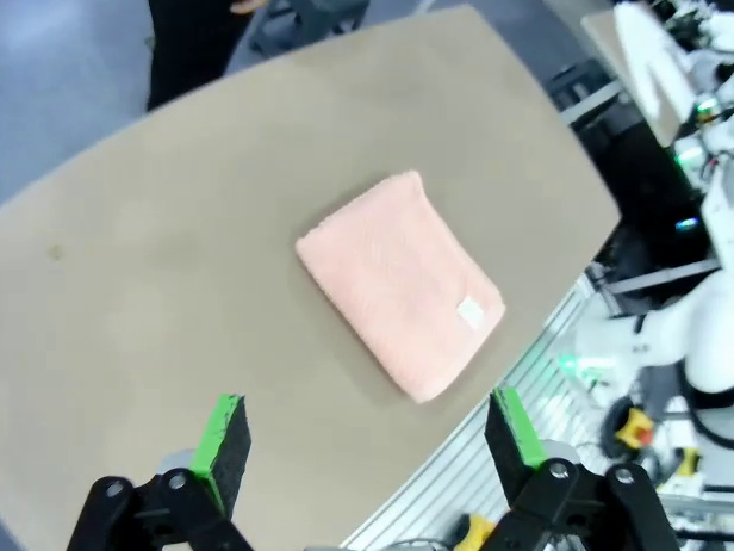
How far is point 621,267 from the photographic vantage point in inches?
89.22

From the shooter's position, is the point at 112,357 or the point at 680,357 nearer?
the point at 112,357

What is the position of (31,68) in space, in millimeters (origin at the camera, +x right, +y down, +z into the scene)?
(-1331, -826, 1194)

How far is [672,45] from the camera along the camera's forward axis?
5.931 ft

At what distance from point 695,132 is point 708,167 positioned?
25.7cm

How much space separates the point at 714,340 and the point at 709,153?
1259mm

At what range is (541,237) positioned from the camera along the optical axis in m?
0.736

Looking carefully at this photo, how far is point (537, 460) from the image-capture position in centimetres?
9.9

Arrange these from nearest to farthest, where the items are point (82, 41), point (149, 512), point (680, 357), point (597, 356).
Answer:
point (149, 512), point (680, 357), point (597, 356), point (82, 41)

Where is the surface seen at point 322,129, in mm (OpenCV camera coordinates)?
(-65, -213, 603)

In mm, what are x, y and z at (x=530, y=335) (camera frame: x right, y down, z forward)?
(270, 99, 674)

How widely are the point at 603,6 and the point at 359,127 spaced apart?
458.9 centimetres

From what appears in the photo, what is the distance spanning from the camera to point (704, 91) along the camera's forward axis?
1887 mm

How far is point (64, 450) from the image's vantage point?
14.65 inches

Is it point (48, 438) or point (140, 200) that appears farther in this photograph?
point (140, 200)

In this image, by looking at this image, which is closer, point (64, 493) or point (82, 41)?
point (64, 493)

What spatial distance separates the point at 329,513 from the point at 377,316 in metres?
0.255

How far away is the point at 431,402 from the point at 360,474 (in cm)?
14.0

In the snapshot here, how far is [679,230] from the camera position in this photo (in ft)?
7.105

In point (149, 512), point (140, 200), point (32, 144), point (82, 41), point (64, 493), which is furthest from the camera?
point (82, 41)

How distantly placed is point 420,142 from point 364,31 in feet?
0.784

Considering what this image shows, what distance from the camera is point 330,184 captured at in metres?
0.587

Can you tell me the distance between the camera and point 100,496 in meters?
0.083
